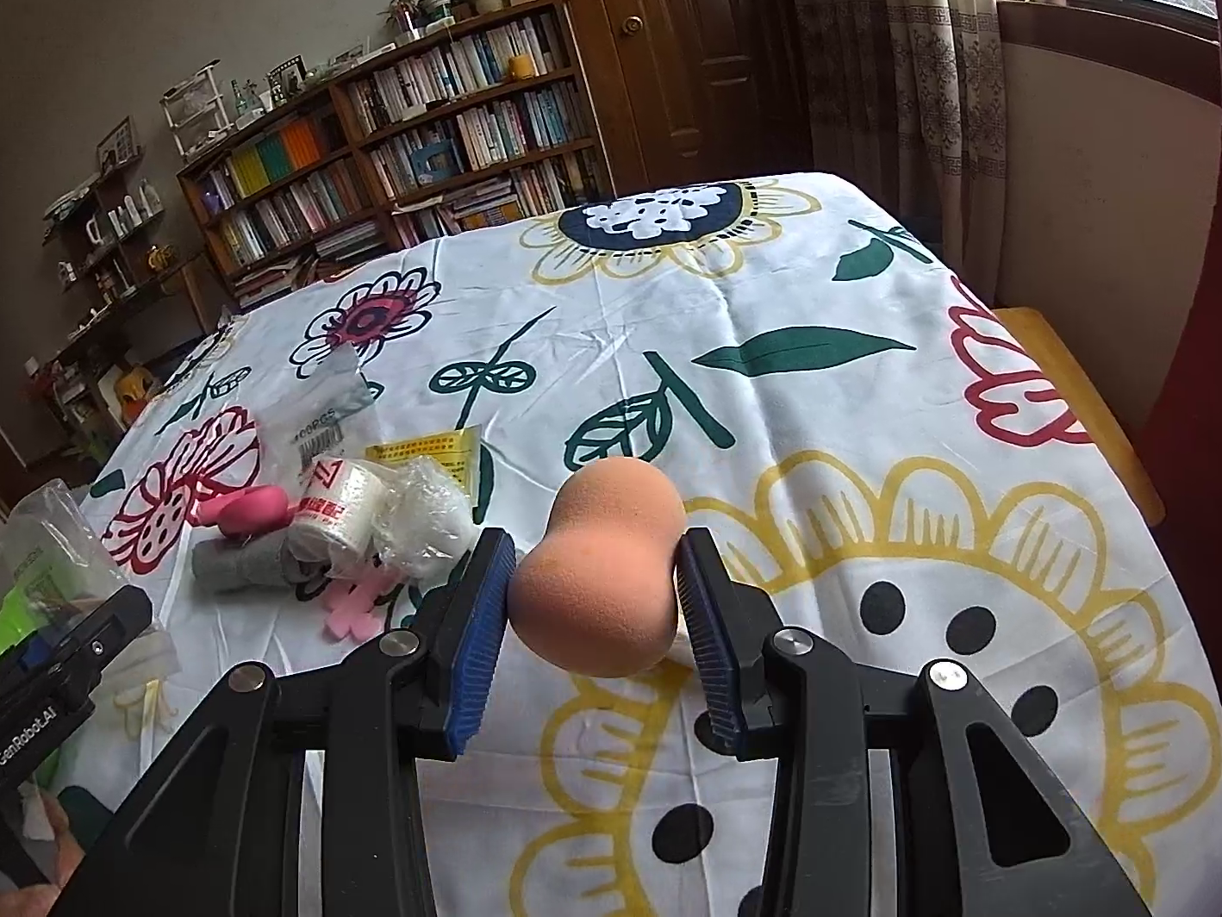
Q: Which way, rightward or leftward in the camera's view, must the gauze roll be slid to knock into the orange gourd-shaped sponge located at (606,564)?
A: Rightward.
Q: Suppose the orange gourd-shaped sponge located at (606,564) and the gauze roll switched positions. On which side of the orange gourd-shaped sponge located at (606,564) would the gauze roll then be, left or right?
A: Right.
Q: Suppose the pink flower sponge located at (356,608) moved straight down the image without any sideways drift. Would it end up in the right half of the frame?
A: No.
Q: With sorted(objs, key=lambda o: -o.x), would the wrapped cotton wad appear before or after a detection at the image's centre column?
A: After.
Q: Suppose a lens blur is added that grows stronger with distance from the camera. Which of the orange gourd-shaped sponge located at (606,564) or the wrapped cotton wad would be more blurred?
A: The wrapped cotton wad.
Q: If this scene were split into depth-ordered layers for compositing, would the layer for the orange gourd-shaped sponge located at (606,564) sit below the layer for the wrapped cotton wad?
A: No.
